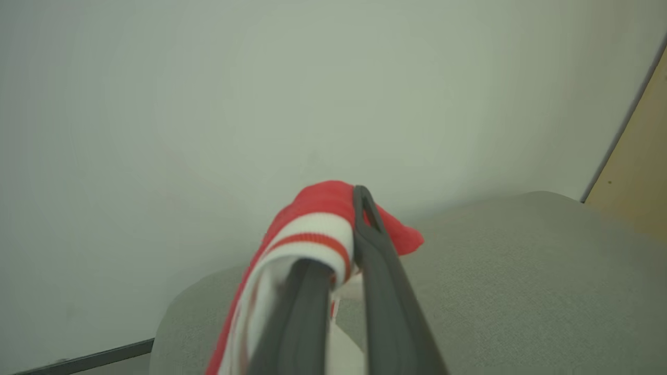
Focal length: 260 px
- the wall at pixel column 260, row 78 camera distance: 384 mm.
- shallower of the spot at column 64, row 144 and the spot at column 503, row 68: The spot at column 64, row 144.
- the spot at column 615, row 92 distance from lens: 580 mm.
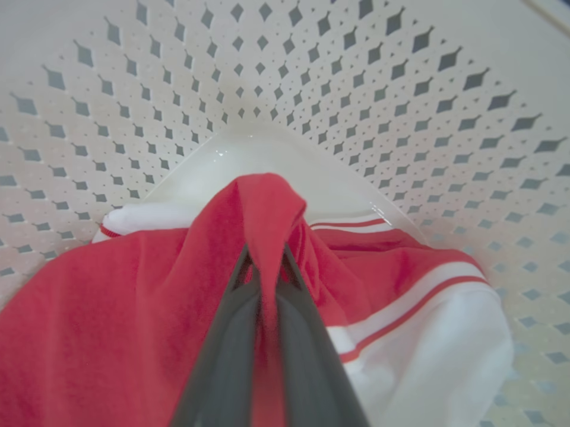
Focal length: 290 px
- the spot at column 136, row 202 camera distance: 195 mm.
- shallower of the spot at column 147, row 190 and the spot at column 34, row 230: The spot at column 34, row 230.
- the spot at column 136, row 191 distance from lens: 191 mm.
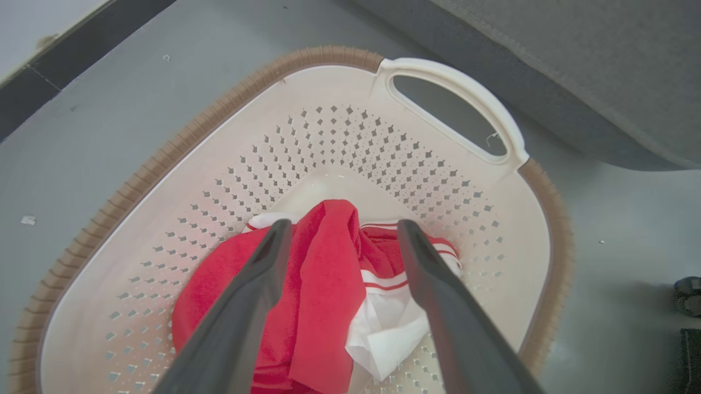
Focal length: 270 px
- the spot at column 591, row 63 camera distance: 185 mm.
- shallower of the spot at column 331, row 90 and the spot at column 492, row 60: The spot at column 331, row 90.
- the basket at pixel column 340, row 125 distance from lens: 214 mm.
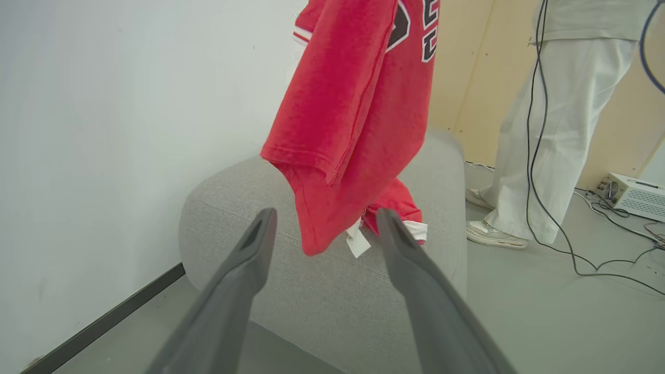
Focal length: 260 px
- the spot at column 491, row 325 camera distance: 671 mm.
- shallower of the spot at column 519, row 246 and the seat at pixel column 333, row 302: The seat at pixel column 333, row 302.
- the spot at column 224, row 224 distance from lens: 443 mm.
